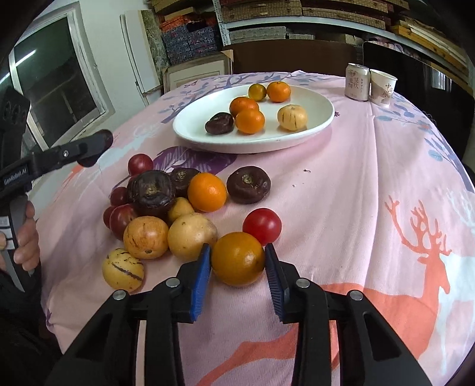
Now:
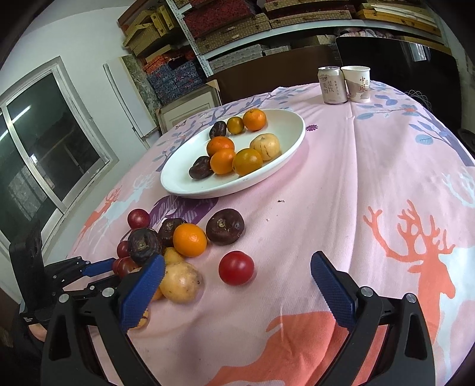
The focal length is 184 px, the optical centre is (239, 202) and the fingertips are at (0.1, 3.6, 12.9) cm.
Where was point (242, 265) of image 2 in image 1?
[271, 225]
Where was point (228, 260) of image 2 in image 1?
[256, 217]
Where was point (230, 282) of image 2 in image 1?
[257, 241]
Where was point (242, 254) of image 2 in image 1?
[273, 213]
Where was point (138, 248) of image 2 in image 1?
[146, 192]
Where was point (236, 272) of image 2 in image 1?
[264, 231]
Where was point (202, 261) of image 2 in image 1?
[217, 218]
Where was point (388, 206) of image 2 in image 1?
[403, 200]
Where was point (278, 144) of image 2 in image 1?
[306, 118]
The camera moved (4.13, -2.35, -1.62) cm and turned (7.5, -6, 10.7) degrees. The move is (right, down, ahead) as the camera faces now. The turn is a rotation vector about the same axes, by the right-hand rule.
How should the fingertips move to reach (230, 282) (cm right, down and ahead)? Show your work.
Match in image 1: (257, 241)
Lens distortion: small
With the camera's turn undone = (257, 241) rotated by (-7.5, 6, -10.7) degrees = (287, 262)
Parallax in x = 287 − 230 = 57 px
Pixels from centre = 287 − 239 = 48 px
Depth = (focal length × move right − pixels from centre × move ahead) ÷ parallax = (184 × 4.13 − 48 × (-1.62)) ÷ 57 = (759.92 − (-77.76)) ÷ 57 = 837.68 ÷ 57 = 14.7 cm
Right of the camera ≈ -0.8 cm
Down from the camera ≈ 6.9 cm
Offset = (right, down, depth) − fingertips = (-0.8, 6.9, 14.7) − (0.1, 3.6, 12.9) = (-0.9, 3.3, 1.8) cm
Would the fingertips close on that exact spot? no
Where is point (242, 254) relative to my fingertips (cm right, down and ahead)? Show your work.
Match in image 1: (273, 213)
Lens distortion: small
With the camera's turn undone = (273, 213) rotated by (-7.5, 6, -10.7) degrees = (298, 229)
Parallax in x = 298 − 242 = 56 px
Pixels from centre = 298 − 239 = 59 px
Depth = (focal length × move right − pixels from centre × move ahead) ÷ parallax = (184 × 4.13 − 59 × (-1.62)) ÷ 56 = (759.92 − (-95.58)) ÷ 56 = 855.5 ÷ 56 = 15.3 cm
Right of the camera = (x − centre x) × depth ÷ focal length = (242 − 239) × 15.3 ÷ 184 = 0.2 cm
Down from the camera = (y − centre y) × depth ÷ focal length = (254 − 202) × 15.3 ÷ 184 = 4.3 cm
Offset = (right, down, depth) − fingertips = (0.2, 4.3, 15.3) − (0.1, 3.6, 12.9) = (0.1, 0.7, 2.4) cm
Would the fingertips close on that exact spot? no
